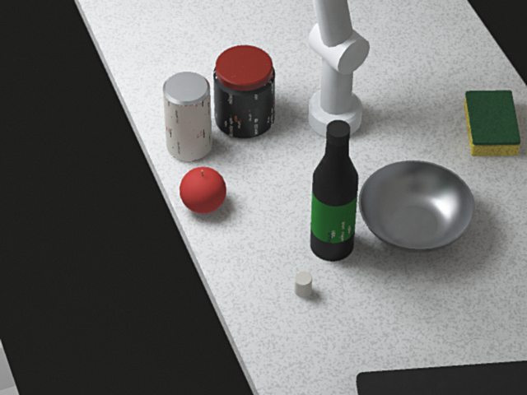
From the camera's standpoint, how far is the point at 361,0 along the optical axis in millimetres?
2459

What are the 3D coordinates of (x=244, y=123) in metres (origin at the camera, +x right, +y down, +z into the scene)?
(-0.026, -0.106, 2.234)

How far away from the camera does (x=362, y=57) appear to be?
2.173 meters

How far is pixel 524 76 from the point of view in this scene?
3.678 meters

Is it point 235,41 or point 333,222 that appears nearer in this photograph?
point 333,222

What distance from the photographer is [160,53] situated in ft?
7.812

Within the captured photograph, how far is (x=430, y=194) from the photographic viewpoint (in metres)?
2.183

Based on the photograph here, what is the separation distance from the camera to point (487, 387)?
1.974 meters

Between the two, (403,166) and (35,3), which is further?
(35,3)

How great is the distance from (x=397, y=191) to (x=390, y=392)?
334 mm

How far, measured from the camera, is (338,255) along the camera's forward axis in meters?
2.111

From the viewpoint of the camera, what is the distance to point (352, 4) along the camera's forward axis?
8.048 ft

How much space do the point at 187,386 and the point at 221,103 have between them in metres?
1.027

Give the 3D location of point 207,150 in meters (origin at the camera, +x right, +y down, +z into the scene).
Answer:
(-0.079, -0.067, 2.236)

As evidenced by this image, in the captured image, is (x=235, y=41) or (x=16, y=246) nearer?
(x=235, y=41)

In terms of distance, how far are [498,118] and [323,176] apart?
36.7 centimetres

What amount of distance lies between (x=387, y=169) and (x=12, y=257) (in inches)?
53.43

